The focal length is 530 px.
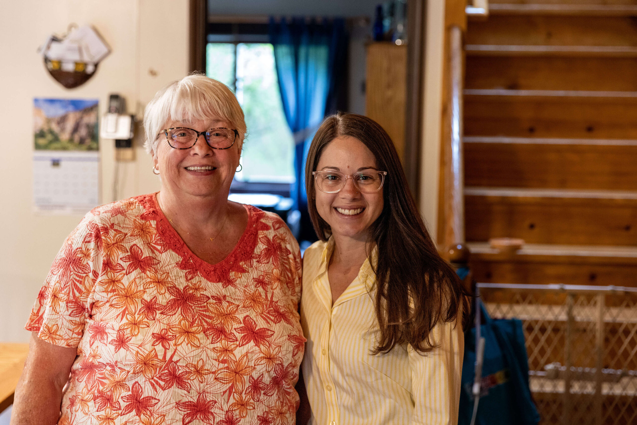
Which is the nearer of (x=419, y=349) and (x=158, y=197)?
(x=419, y=349)

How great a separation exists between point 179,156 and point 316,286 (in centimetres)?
48

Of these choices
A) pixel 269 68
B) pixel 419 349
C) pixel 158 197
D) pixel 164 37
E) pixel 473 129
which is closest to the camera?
pixel 419 349

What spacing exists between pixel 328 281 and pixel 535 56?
262cm

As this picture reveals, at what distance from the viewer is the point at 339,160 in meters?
1.26

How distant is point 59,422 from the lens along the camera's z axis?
1.23m

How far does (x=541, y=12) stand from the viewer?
3.26m

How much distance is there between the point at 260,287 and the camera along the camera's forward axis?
134 centimetres

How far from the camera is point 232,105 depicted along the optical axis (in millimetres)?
1327

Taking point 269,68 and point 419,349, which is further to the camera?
point 269,68

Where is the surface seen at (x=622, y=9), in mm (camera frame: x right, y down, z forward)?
(1842, -1227, 3225)

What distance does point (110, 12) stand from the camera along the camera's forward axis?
9.16ft

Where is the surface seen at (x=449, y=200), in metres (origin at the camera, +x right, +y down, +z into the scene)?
(0.57, -0.05, 2.31)

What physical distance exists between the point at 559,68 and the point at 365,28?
15.1ft

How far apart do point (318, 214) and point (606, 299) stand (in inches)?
74.1

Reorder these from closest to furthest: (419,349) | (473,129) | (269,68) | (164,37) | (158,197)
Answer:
(419,349), (158,197), (164,37), (473,129), (269,68)

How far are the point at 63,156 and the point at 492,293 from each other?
7.73 feet

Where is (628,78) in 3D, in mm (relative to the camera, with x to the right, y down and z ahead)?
(1923, -834, 3303)

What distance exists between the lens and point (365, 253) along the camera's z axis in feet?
4.44

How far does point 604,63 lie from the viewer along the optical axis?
3311 mm

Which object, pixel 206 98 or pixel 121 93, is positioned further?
pixel 121 93

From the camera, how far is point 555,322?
7.95ft

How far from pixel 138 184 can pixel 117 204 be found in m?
1.65
